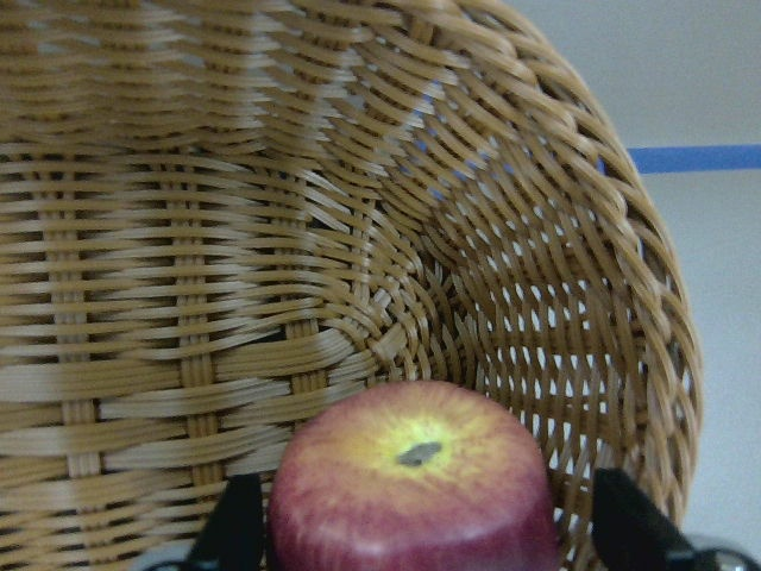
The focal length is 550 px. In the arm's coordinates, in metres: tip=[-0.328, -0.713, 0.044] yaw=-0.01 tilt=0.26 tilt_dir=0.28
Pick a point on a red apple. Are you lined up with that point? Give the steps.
Red apple: pixel (413, 476)
Spot straight below the gripper: (423, 484)
Error right in the picture ~ -0.009 m
Error up in the picture ~ 0.012 m
Picture right, in the arm's axes = (cos(yaw), sin(yaw)) = (cos(-0.01), sin(-0.01)) = (1.000, -0.010)
Picture up, in the arm's axes = (-sin(yaw), cos(yaw)) = (0.010, 1.000)
Move = error right * picture right + error up * picture up = -0.009 * (1.000, -0.010) + 0.012 * (0.010, 1.000) = (-0.009, 0.012) m
New position = tip + move = (-0.328, -0.713) + (-0.009, 0.012) = (-0.337, -0.701) m
Distance to move = sqrt((-0.009)**2 + 0.012**2) = 0.015 m
Lined up (within 0.02 m)? 0.015 < 0.02, so yes
